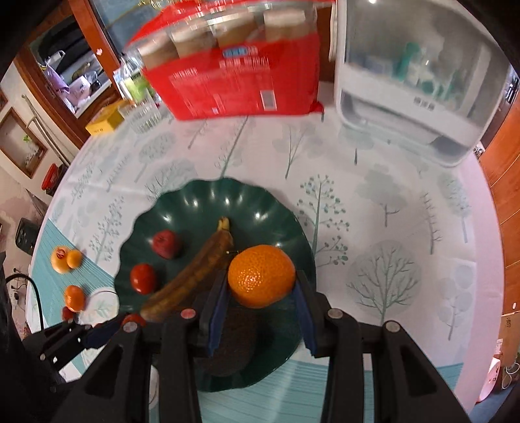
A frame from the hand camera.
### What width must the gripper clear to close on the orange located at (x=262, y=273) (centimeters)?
about 3.7 cm

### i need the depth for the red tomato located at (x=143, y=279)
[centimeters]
about 19.3 cm

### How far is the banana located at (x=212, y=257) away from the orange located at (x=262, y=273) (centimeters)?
about 9.2 cm

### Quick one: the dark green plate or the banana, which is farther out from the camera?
the dark green plate

